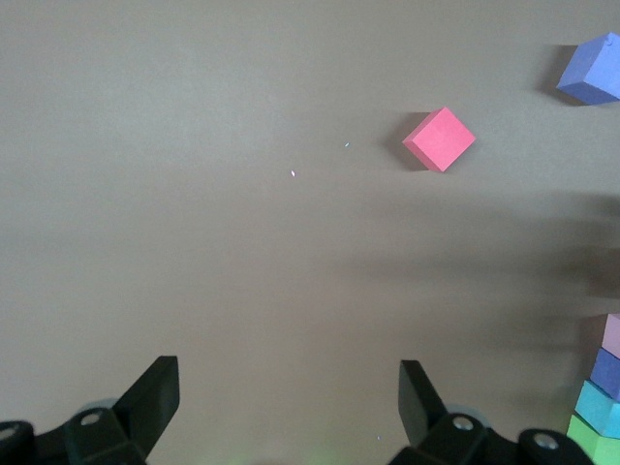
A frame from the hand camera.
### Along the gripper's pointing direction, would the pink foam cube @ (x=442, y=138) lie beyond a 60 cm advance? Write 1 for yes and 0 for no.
0

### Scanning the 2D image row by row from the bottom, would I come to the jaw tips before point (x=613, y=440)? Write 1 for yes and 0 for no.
0

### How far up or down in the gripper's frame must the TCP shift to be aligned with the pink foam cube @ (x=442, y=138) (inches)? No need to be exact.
6 in up

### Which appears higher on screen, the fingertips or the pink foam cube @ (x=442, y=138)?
the pink foam cube @ (x=442, y=138)

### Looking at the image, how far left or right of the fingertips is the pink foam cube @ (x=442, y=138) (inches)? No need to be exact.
7 in to the right

